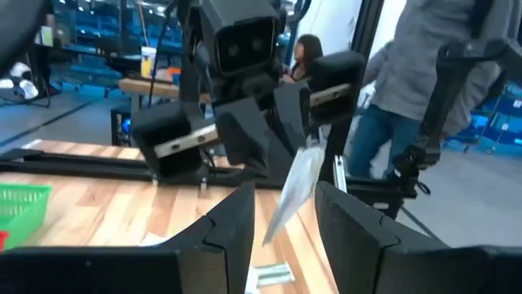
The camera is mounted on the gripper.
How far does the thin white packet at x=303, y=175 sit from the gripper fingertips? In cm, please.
2.1cm
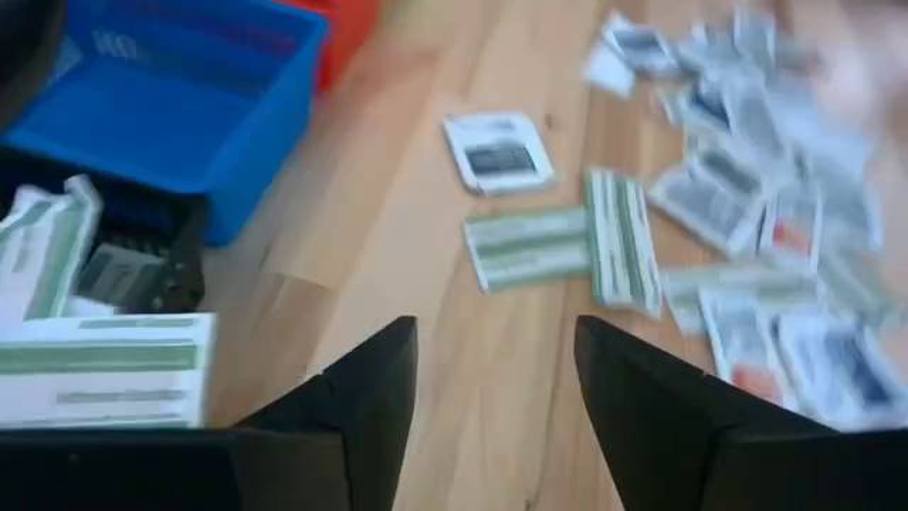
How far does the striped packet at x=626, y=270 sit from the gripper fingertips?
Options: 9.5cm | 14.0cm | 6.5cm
14.0cm
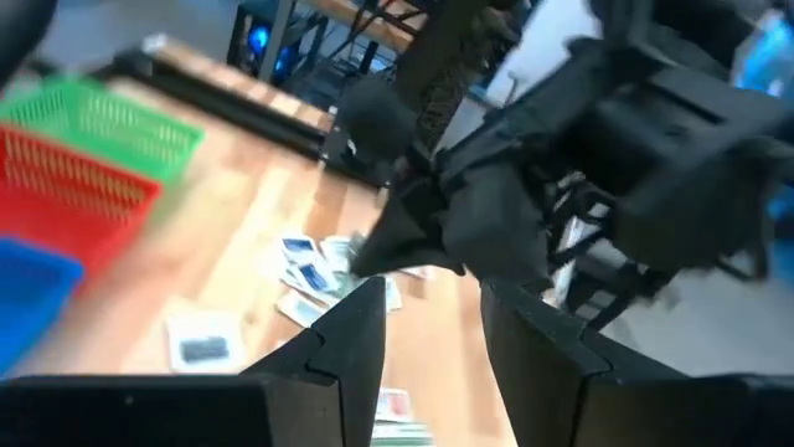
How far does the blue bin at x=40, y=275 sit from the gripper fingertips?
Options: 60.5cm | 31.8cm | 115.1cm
31.8cm
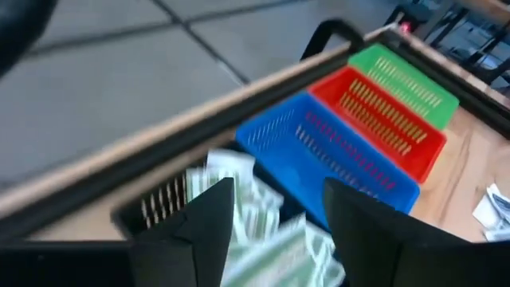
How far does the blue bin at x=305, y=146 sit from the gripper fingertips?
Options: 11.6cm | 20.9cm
20.9cm
